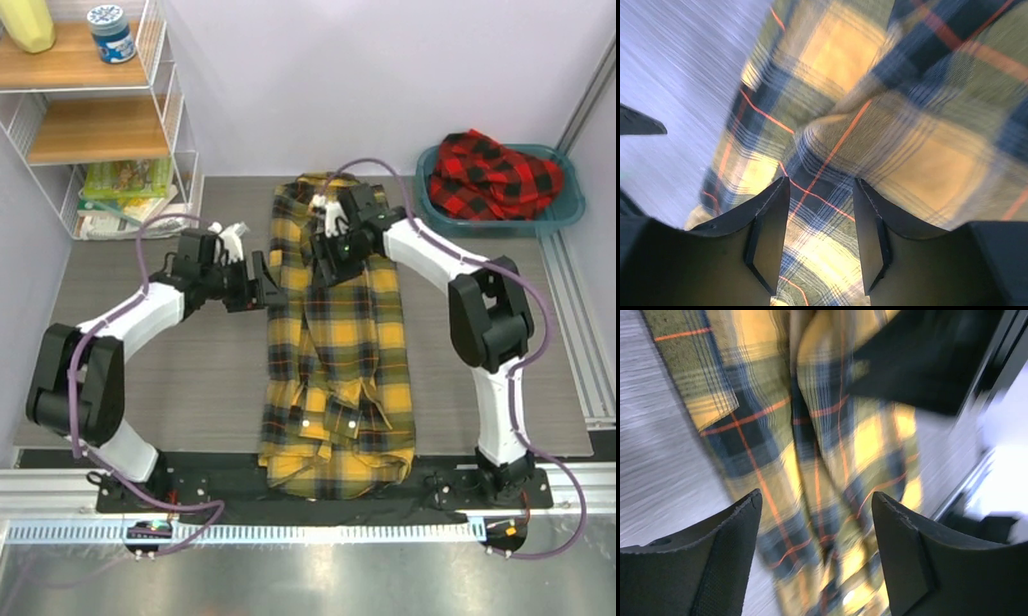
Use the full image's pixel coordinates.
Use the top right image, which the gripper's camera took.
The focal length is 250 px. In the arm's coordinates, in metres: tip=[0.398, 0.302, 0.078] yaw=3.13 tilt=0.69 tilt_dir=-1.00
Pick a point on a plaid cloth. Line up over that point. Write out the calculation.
Plaid cloth: at (900, 147)
Spot straight below the gripper: (826, 177)
Offset right in the picture ≈ 0.044 m
Offset up in the picture ≈ 0.027 m
Picture right, in the arm's axes = (cos(yaw), sin(yaw)) = (cos(3.13), sin(3.13)) = (-1.000, 0.012)
Picture up, in the arm's axes = (-sin(yaw), cos(yaw)) = (-0.012, -1.000)
Move = offset right · picture right + offset up · picture up = 0.044 · (-1.000, 0.012) + 0.027 · (-0.012, -1.000) = (-0.044, -0.026) m
Goal = tip + move = (0.398, 0.302) + (-0.044, -0.026) = (0.354, 0.276) m
Length of the move = √((-0.044)² + (-0.026)²) = 0.051 m
Already lined up (within 0.02 m)? 0.051 ≥ 0.02, so no
